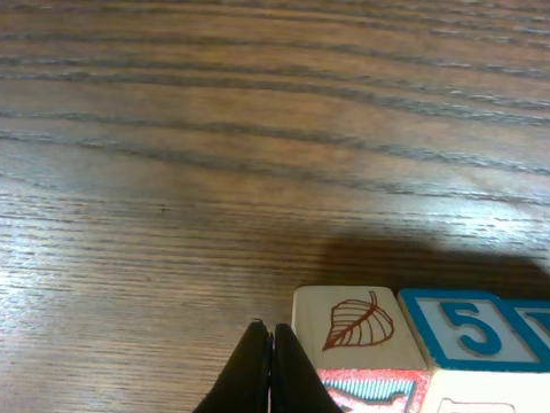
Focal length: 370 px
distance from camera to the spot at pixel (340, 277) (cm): 11.0
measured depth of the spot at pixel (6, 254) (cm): 10.4
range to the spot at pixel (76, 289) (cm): 11.0
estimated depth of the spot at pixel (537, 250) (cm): 10.7
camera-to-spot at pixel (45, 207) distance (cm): 9.8
